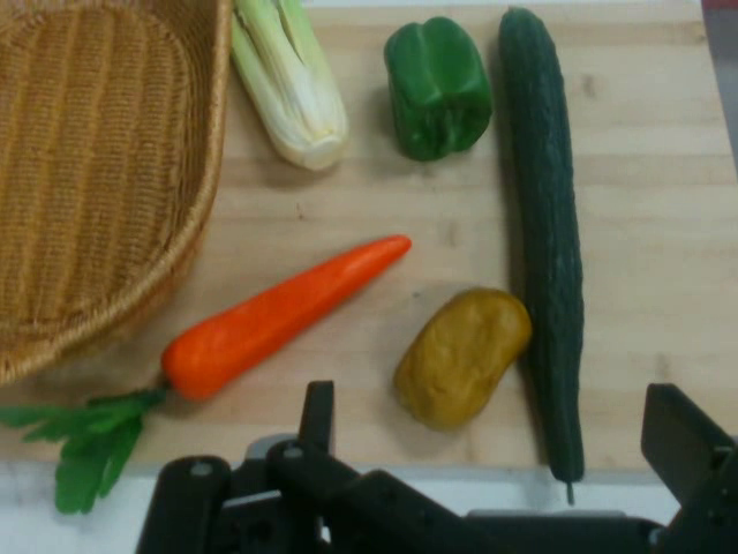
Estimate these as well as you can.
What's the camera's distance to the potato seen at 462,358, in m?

Maybe 0.387 m.

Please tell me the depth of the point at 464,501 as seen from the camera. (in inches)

The camera is 16.3 in from the point at 464,501.

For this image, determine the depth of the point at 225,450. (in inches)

Looks like 16.7 in.

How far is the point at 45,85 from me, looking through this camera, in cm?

52.9 cm, roughly.

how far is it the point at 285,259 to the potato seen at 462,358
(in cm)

That's roughly 14.8 cm.

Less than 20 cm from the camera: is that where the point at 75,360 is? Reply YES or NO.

NO.

